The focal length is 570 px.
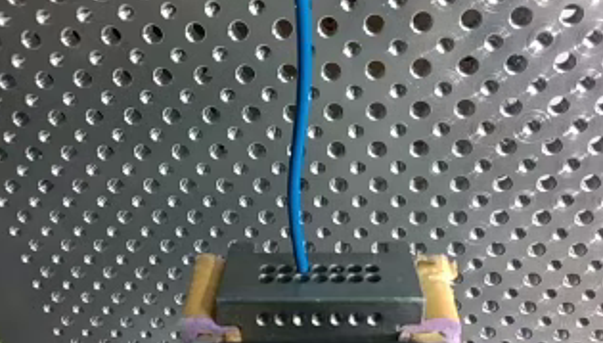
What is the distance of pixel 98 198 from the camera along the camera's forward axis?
0.32 meters

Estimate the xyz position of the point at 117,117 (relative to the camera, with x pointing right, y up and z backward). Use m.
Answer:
(-0.091, 0.027, -0.291)

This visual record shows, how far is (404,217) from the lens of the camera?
296 millimetres

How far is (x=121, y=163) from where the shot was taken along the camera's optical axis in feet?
1.00

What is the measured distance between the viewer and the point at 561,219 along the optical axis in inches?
11.17

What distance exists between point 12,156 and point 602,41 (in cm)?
29.0

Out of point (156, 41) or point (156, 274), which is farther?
point (156, 274)

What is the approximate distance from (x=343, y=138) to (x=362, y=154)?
0.01 meters

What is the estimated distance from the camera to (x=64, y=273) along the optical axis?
34.8cm

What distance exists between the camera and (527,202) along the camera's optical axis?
0.930 ft

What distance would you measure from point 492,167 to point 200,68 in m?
0.15

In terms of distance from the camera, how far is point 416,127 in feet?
0.89

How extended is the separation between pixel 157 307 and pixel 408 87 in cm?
20.3

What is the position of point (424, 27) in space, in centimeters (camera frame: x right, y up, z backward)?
(5.3, 6.2, -25.1)

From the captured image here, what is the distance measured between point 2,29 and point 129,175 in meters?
0.09

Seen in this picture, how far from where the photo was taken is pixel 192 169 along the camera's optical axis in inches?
11.79

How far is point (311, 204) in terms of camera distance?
0.30 meters

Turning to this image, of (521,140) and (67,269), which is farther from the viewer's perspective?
(67,269)

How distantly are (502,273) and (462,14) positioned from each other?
5.56 inches

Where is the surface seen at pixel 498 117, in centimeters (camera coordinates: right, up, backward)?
(9.0, 2.4, -26.3)
